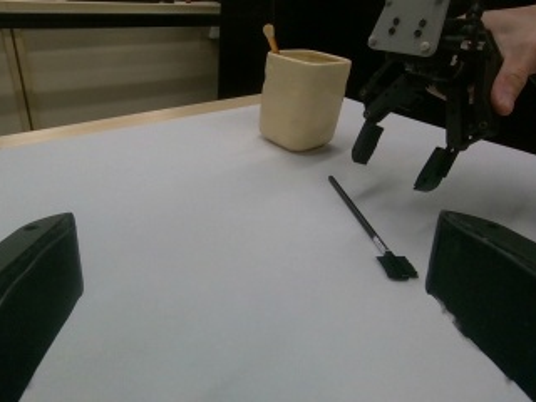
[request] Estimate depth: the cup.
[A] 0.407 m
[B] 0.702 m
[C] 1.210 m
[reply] [A] 0.407 m
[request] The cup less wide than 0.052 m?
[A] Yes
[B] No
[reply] [B] No
